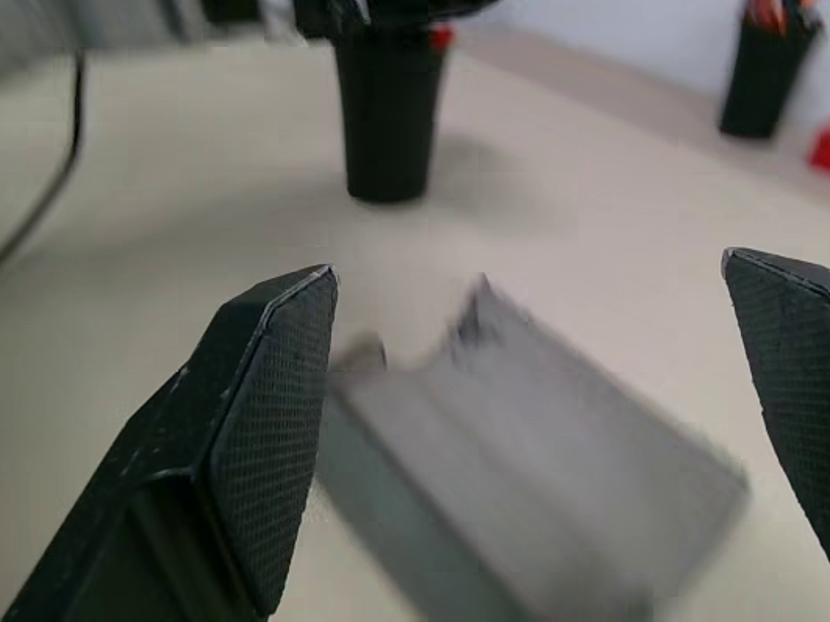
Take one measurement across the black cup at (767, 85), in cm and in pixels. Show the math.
Actual size ≈ 10.3 cm
Edges: (756, 138), (780, 32)
Apparent size = sqrt((780 - 756)^2 + (138 - 32)^2) = 109 px
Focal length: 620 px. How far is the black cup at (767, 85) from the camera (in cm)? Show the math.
Distance from the camera = focal length * actual size / apparent size = 620 * 10.3 / 109 = 58.6 cm
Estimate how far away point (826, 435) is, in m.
0.074
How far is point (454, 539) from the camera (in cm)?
20.1
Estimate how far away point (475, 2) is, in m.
0.318
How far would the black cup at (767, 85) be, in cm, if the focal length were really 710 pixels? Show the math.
Distance from the camera = focal length * actual size / apparent size = 710 * 10.3 / 109 = 67.1 cm
